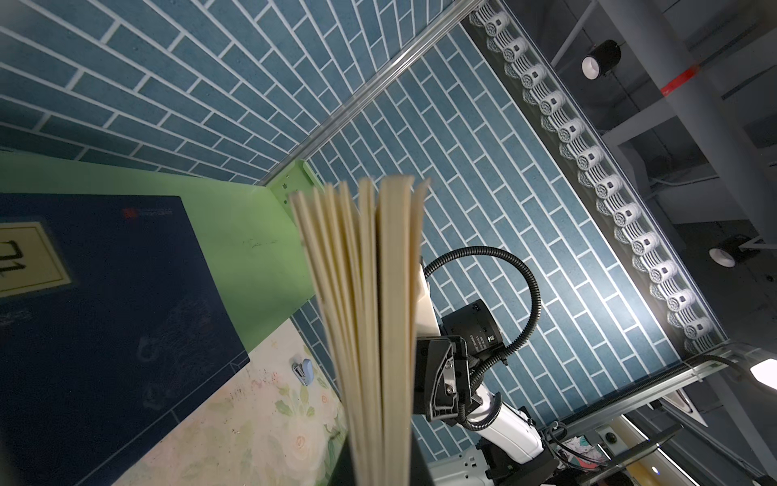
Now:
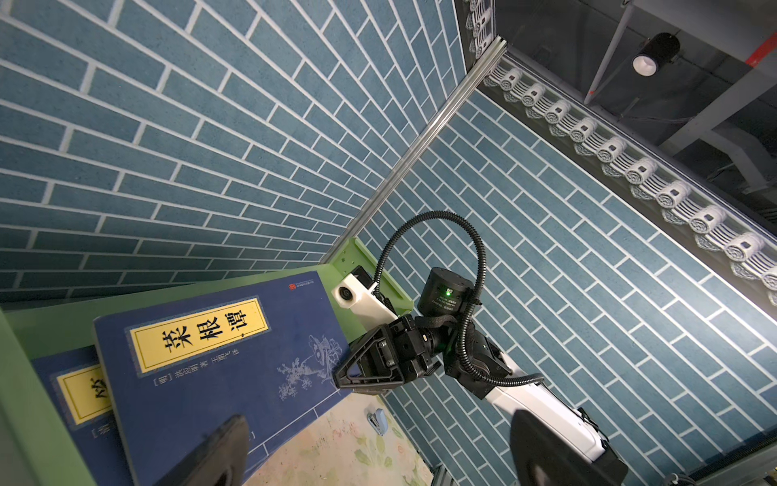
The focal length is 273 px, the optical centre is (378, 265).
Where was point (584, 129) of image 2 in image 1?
[553, 102]
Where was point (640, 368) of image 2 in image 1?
[546, 336]
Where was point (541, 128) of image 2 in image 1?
[515, 90]
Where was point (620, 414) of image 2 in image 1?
[523, 373]
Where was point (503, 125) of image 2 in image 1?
[480, 76]
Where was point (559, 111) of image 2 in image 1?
[535, 76]
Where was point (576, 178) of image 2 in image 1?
[535, 152]
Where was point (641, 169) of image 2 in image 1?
[590, 156]
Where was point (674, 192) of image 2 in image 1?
[610, 185]
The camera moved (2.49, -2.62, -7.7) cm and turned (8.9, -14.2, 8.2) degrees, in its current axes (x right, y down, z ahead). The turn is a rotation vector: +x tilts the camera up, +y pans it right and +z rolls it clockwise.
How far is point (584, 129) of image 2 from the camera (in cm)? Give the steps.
Match in image 1: (553, 102)
Lens distortion: small, but non-square pixels can throw off triangulation
Estimated depth ~ 68.9 cm
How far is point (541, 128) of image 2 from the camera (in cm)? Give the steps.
Match in image 1: (515, 90)
Lens distortion: small, but non-square pixels can throw off triangulation
Estimated depth ~ 73.0 cm
